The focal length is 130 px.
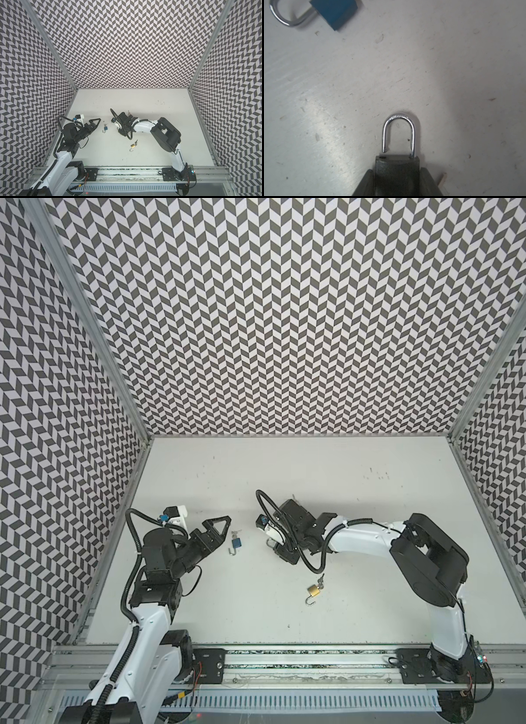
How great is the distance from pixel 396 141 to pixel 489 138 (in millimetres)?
73

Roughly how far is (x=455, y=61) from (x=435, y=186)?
86mm

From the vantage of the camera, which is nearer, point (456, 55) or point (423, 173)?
point (423, 173)

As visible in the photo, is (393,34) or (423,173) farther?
(393,34)

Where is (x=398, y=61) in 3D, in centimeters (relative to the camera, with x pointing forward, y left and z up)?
(10.0, -0.3, 2.6)

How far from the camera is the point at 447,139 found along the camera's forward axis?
96mm

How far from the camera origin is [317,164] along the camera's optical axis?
0.290ft

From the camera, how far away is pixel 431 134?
9.6 cm

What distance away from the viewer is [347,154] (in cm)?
9.1

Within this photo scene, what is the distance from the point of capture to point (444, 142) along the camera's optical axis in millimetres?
96

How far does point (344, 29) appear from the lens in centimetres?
10.0

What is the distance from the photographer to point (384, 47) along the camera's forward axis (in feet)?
0.329

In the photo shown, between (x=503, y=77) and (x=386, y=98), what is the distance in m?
0.096

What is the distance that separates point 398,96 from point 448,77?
0.043 m

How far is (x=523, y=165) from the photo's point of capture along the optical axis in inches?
3.84

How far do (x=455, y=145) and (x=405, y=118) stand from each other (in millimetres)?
44

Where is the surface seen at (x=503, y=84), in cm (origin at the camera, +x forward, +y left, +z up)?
(10.3, -8.7, 1.0)

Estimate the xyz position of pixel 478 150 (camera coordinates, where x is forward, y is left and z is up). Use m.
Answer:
(0.097, -0.065, -0.039)

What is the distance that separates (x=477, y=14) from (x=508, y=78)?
56 millimetres

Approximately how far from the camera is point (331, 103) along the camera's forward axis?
93mm

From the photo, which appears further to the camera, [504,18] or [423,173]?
[504,18]
